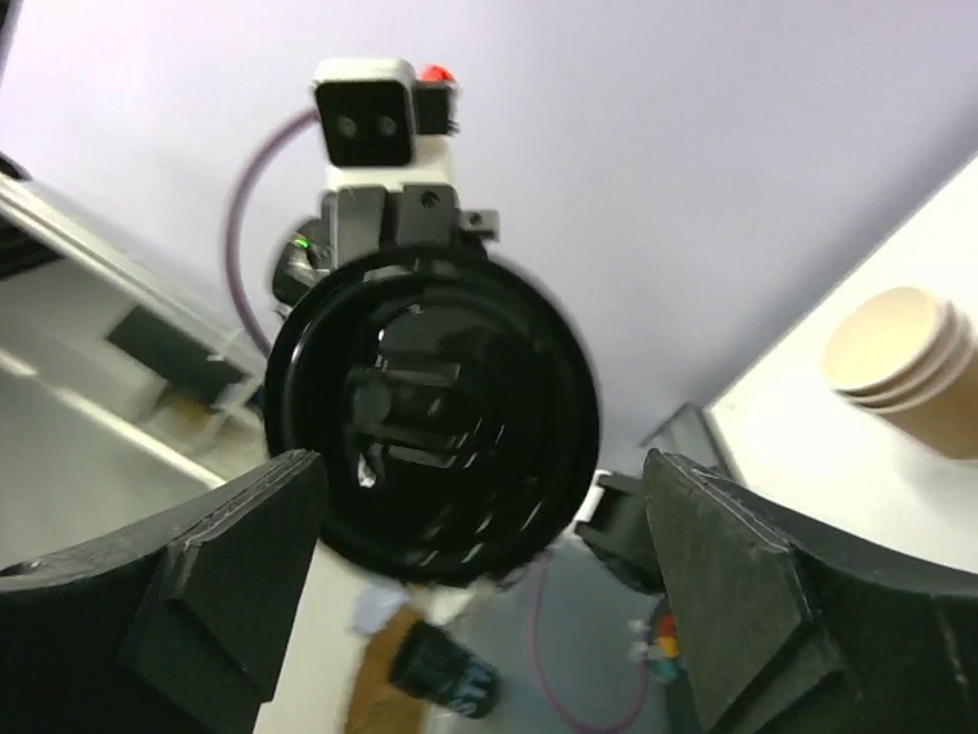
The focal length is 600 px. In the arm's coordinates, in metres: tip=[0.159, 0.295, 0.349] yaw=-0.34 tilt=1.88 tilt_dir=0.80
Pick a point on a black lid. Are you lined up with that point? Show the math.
Black lid: pixel (436, 381)
Spot straight below the gripper: (562, 502)
Error right in the picture ≈ -0.002 m
Error up in the picture ≈ 0.024 m
Picture right, in the arm's axes = (cos(yaw), sin(yaw)) = (cos(-0.34), sin(-0.34)) = (0.943, -0.333)
Picture up, in the arm's axes = (-sin(yaw), cos(yaw)) = (0.333, 0.943)
Move = error right × picture right + error up × picture up = -0.002 × (0.943, -0.333) + 0.024 × (0.333, 0.943) = (0.006, 0.023) m
New position = tip + move = (0.159, 0.295) + (0.006, 0.023) = (0.165, 0.318) m
Distance to move = √(0.006² + 0.023²) = 0.024 m
Lined up (within 0.02 m)? 0.024 ≥ 0.02, so no
